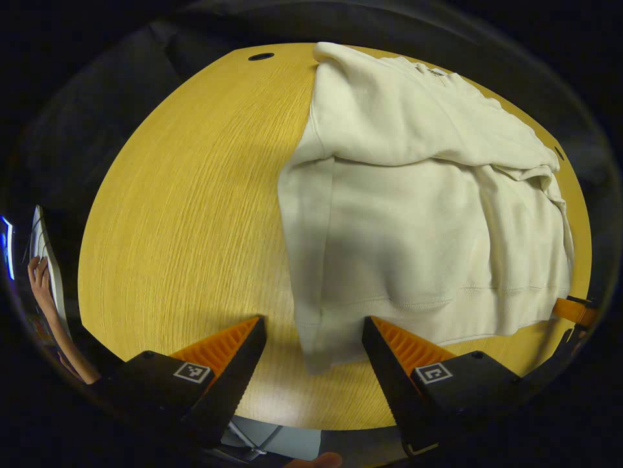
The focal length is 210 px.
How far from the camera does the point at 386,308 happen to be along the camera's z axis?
14.5 cm

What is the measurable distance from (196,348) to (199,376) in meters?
0.04

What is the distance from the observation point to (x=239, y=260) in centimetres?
16.1

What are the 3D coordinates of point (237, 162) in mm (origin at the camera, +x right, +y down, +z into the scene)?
(-71, -77, 178)

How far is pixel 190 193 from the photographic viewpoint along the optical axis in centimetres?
17.2

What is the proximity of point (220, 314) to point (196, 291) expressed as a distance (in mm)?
30

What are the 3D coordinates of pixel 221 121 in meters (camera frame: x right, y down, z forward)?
(-0.105, -0.148, 0.191)

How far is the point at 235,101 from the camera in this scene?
0.20 meters

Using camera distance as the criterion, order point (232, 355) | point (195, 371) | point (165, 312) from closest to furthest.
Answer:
1. point (195, 371)
2. point (232, 355)
3. point (165, 312)

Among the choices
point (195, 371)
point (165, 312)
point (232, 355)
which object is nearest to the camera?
point (195, 371)

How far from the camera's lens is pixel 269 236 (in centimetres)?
16.5

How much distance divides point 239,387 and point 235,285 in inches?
3.70

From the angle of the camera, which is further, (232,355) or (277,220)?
(277,220)

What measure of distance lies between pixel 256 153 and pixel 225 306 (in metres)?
0.16

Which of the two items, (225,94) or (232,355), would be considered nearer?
(232,355)

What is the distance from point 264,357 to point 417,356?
0.414ft

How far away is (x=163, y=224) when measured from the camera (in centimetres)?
16.6

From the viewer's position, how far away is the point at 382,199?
0.508 feet

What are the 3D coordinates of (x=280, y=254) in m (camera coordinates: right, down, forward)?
(-0.025, 0.018, 0.162)

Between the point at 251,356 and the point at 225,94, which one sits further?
the point at 225,94

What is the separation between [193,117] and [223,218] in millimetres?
172

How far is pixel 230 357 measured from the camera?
3.36 inches

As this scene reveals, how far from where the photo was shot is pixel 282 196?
0.516 ft
